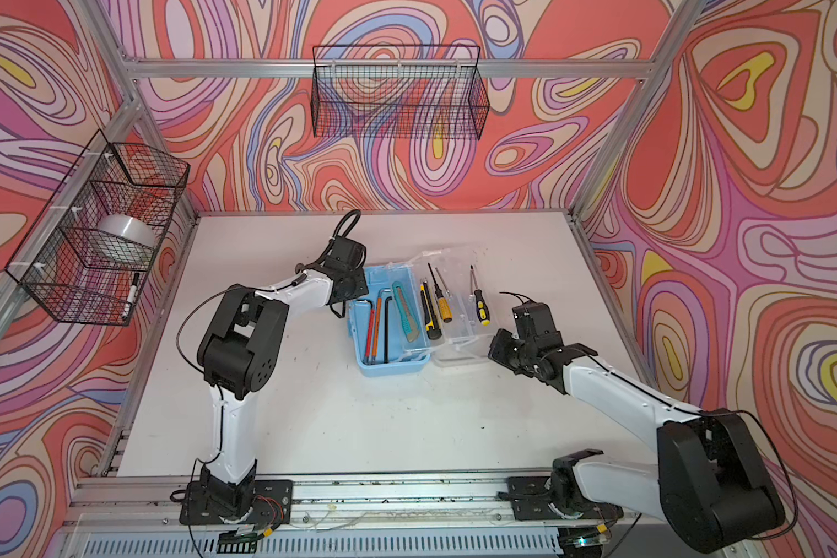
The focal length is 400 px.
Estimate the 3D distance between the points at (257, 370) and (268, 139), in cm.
73.4
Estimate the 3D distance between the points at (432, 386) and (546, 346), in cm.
28.9
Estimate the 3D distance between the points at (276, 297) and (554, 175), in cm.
96.1
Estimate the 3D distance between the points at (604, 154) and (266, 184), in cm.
96.0
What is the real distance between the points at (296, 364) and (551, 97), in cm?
90.3
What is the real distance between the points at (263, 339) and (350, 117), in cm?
69.1
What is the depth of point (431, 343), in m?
0.88
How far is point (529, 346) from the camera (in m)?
0.74
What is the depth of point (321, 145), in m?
1.11
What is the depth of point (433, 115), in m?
1.05
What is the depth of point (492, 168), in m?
1.18
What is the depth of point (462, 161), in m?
1.16
